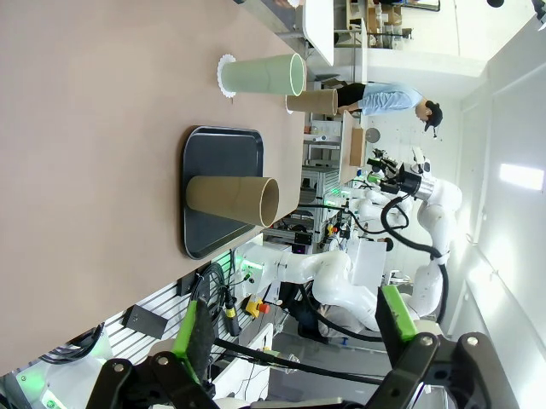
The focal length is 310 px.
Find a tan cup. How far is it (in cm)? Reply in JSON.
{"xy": [247, 199], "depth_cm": 49.8}
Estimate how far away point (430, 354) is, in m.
0.085
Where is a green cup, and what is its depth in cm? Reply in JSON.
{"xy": [279, 74], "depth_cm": 55.0}
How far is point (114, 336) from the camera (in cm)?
57.7
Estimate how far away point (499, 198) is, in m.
3.106
